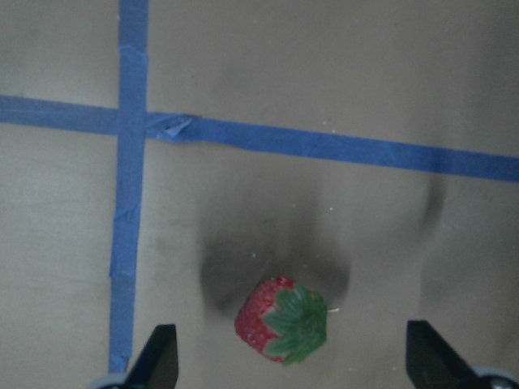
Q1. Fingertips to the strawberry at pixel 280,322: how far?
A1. about 29 millimeters

